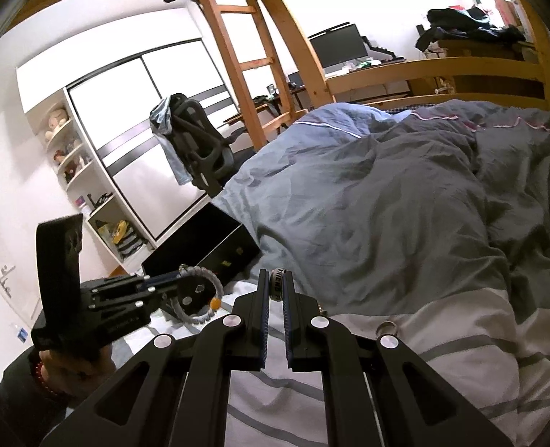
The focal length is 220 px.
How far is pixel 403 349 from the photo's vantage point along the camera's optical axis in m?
0.06

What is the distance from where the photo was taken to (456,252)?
0.14 meters

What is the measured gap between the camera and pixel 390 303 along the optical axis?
7.11 inches

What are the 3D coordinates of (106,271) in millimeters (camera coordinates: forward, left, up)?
(1969, 1905, -533)

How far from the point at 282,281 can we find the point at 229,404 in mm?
154

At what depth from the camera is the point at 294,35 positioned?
67.9cm

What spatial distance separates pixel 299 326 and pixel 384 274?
0.16 m

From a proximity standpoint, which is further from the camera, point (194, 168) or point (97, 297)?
point (194, 168)

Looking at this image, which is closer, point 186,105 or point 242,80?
point 242,80

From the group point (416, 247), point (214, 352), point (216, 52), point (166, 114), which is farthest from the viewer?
point (216, 52)

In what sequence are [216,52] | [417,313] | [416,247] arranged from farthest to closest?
[216,52], [416,247], [417,313]

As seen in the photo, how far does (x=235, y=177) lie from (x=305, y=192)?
0.775 ft

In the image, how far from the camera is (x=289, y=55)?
1815 mm

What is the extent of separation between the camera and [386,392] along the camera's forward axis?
48mm

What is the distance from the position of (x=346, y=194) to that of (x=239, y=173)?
299mm

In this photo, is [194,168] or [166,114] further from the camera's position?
[194,168]

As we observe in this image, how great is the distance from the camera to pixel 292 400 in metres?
0.15

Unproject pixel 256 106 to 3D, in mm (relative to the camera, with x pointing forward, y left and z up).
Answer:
(1868, 169, 1081)

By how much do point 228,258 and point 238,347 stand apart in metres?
0.26

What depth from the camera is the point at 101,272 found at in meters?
1.92

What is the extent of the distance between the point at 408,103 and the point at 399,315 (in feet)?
2.74

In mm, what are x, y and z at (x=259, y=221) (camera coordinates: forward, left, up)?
(349, 24, 3)

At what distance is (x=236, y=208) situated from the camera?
1.417 feet
